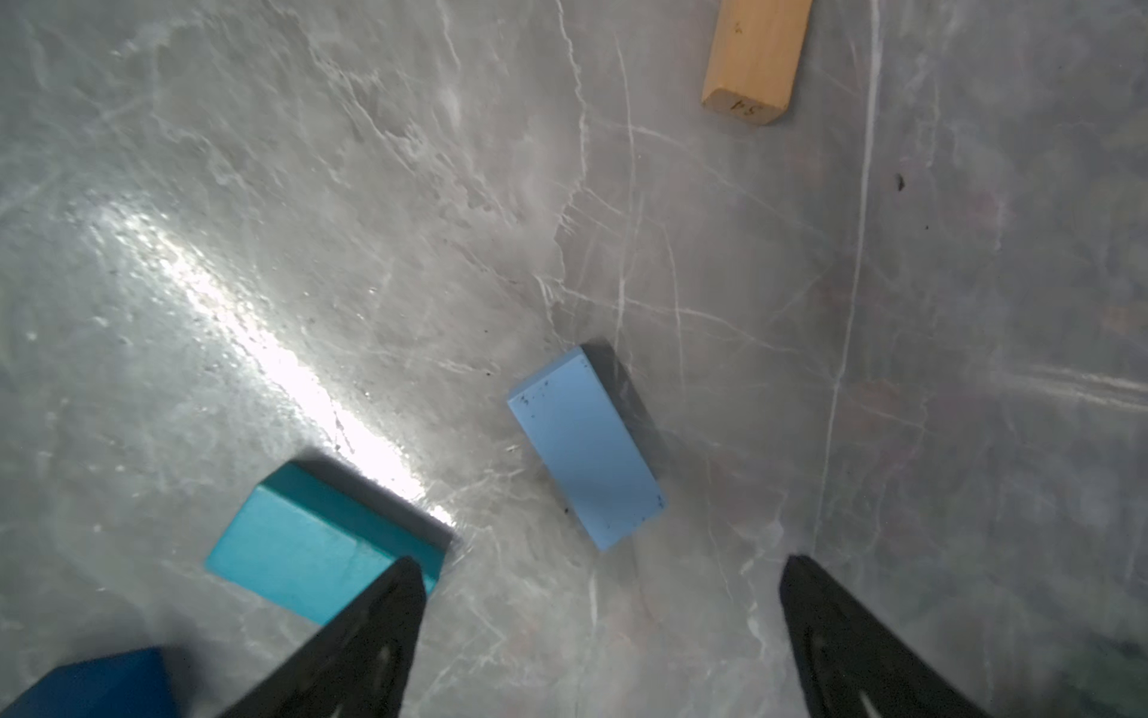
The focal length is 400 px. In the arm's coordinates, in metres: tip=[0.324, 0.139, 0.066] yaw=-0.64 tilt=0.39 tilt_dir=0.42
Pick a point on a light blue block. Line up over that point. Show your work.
Light blue block: pixel (568, 417)
Where the gripper would land: (568, 499)
Error right in the image: about 0.000 m
Error up in the image: about 0.027 m
Image right, in the arm's axes = (cos(yaw), sin(yaw)) = (cos(-0.64), sin(-0.64)) = (0.802, -0.597)
Image up, in the arm's axes = (-sin(yaw), cos(yaw)) = (0.597, 0.802)
Move = error right * image right + error up * image up = 0.000 * (0.802, -0.597) + 0.027 * (0.597, 0.802) = (0.016, 0.022) m
New position = tip + move = (0.324, 0.139) + (0.016, 0.022) = (0.340, 0.161) m
Length of the move = sqrt(0.016^2 + 0.022^2) = 0.027 m
Lined up already (within 0.02 m)? 0.027 >= 0.02, so no
